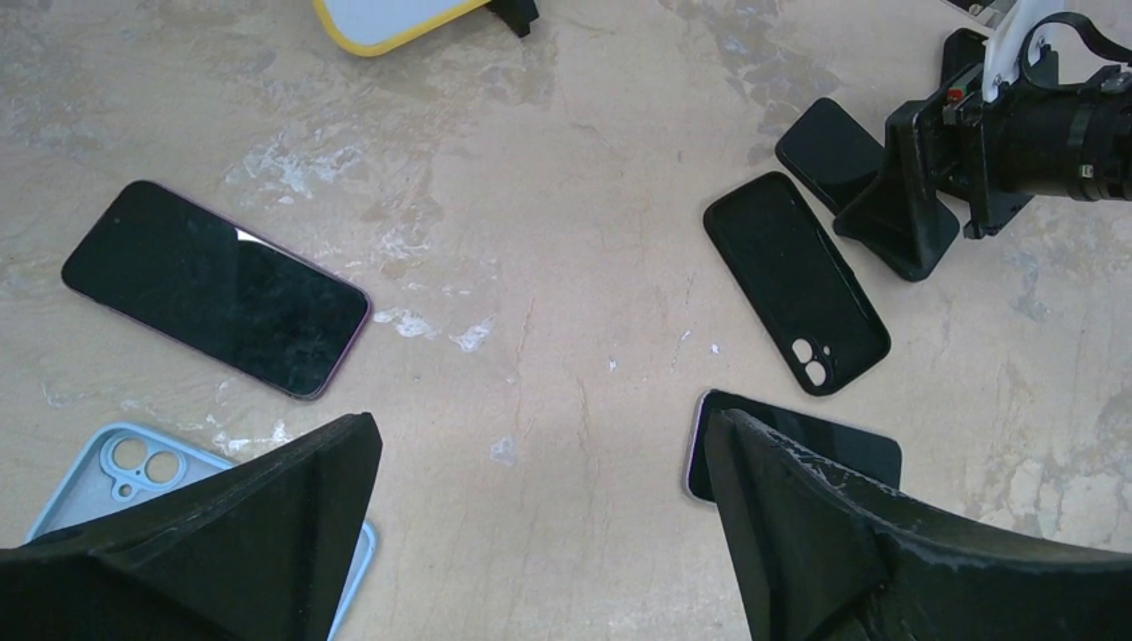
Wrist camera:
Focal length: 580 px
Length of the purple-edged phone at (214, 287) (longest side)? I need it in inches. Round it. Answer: 6
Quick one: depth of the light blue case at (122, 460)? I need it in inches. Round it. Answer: 11
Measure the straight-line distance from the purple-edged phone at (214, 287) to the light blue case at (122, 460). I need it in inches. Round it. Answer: 4
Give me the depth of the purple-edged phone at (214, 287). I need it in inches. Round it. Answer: 12
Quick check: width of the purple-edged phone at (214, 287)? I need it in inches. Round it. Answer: 3
